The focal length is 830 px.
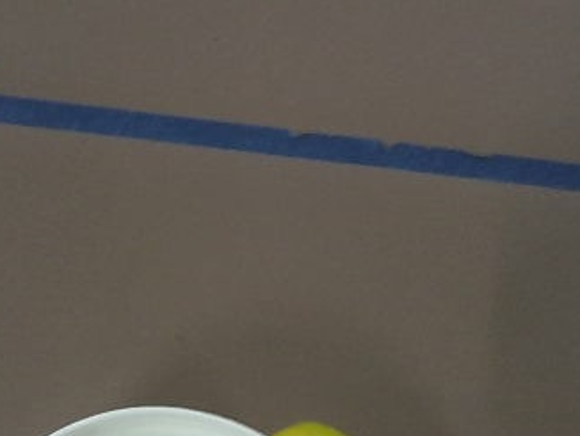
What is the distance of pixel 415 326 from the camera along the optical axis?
11.01 inches

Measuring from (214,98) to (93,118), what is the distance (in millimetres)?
41

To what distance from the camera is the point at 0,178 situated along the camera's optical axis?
0.903 feet

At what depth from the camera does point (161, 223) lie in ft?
0.911

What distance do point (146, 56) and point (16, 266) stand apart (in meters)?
0.083

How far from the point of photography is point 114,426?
0.815 feet

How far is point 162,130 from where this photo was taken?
0.281 m

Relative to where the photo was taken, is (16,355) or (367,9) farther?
(367,9)

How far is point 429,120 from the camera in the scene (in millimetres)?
289

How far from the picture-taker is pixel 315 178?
28.3 cm

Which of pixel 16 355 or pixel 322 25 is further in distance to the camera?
pixel 322 25

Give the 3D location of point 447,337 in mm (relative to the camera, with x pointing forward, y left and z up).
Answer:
(280, -53, -40)

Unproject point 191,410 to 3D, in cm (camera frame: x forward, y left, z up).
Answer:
(27.1, 3.3, -6.4)

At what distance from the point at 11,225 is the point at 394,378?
0.453 feet

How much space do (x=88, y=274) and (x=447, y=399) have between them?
128 millimetres

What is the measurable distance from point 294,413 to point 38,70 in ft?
0.473

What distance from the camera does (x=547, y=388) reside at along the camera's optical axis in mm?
281

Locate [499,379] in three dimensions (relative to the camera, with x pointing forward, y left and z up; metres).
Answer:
(0.280, -0.071, -0.055)

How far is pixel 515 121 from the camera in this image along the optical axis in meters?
0.291

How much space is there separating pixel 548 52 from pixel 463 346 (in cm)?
10.6
